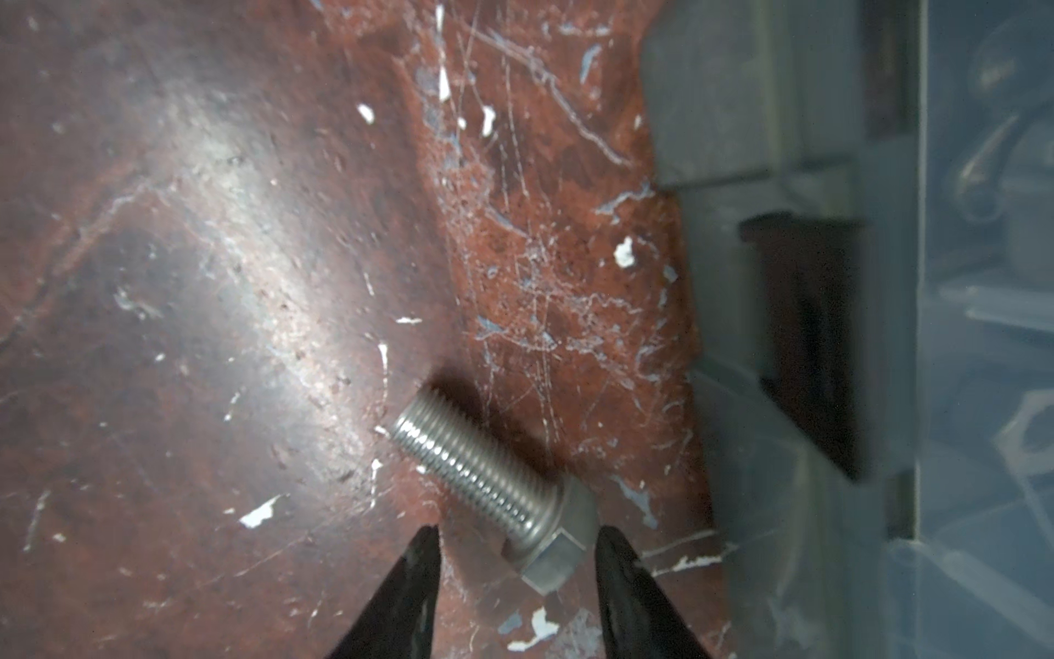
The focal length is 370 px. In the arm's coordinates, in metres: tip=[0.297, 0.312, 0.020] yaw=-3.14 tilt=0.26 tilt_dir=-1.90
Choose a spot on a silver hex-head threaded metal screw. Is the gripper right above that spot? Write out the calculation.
Silver hex-head threaded metal screw: pixel (485, 474)
Spot straight below the gripper: (509, 544)
Gap right in the picture ≈ -0.006 m
Gap up in the picture ≈ 0.022 m
Picture right, in the arm's axes = (cos(yaw), sin(yaw)) = (cos(-3.14), sin(-3.14)) = (-1.000, -0.002)
Picture up, in the arm's axes = (-sin(yaw), cos(yaw)) = (0.002, -1.000)
Move = gap right × picture right + gap up × picture up = -0.006 × (-1.000, -0.002) + 0.022 × (0.002, -1.000) = (0.006, -0.022) m
New position = tip + move = (0.297, 0.312) + (0.006, -0.022) = (0.303, 0.290) m
Distance to move = √(0.006² + (-0.022)²) = 0.023 m
Lined up (within 0.02 m)? 0.023 ≥ 0.02, so no
